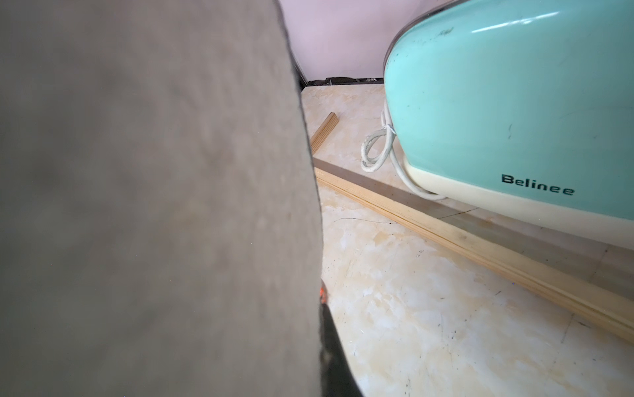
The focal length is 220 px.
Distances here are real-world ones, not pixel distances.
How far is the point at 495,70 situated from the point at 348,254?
234 mm

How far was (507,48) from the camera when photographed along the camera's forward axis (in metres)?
0.13

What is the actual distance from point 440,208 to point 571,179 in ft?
0.39

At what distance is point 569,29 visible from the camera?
0.354ft

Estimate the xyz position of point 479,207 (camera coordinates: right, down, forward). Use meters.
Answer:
(0.181, 0.016, 0.236)

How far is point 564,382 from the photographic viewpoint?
0.522 ft

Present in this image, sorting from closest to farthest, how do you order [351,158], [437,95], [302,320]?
1. [302,320]
2. [437,95]
3. [351,158]

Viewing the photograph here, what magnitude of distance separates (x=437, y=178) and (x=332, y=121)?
272mm

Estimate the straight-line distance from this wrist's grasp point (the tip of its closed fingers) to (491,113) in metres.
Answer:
0.18

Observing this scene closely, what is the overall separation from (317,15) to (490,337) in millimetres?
595

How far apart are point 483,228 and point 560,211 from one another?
0.200 feet

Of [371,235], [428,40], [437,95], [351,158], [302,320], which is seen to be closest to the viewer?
[302,320]

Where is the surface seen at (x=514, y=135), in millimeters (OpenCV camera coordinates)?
(150, -37, 161)

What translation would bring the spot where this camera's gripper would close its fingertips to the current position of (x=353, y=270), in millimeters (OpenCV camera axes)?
(58, 46, 195)

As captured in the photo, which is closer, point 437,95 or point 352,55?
point 437,95

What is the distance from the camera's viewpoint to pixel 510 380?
17.3 centimetres

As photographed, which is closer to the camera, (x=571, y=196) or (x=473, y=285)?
(x=571, y=196)

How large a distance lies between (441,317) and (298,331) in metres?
0.22

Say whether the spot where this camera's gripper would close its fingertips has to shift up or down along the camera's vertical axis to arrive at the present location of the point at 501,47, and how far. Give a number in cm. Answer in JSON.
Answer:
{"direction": "up", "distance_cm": 12.8}

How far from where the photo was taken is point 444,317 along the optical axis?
214 millimetres

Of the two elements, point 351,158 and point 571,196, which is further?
point 351,158

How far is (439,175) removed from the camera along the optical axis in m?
0.25

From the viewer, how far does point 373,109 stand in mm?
443

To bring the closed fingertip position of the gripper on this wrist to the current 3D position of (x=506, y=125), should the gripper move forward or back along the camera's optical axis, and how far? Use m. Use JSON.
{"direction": "forward", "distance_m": 0.064}

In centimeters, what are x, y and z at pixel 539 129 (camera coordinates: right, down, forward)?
(15.4, -3.8, 14.8)

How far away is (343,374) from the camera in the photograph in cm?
6.2

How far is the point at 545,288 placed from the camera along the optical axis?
17.5 centimetres
